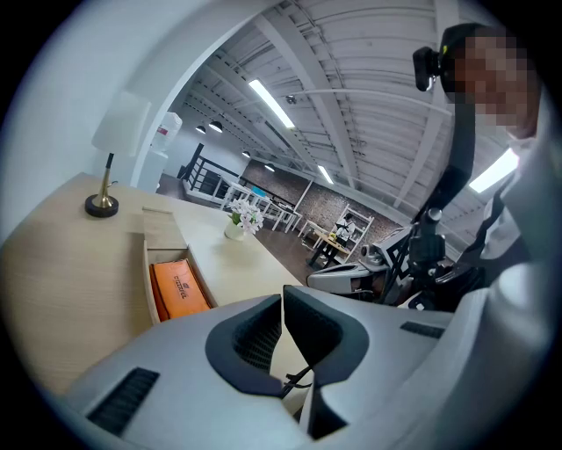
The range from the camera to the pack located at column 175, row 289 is 0.185 meters.
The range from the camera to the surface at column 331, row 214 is 4.490 meters.
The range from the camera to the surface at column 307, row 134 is 3.017 meters.
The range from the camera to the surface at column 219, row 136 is 4.251 meters.
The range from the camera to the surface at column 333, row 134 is 2.160 meters.
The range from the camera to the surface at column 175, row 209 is 0.554 meters.
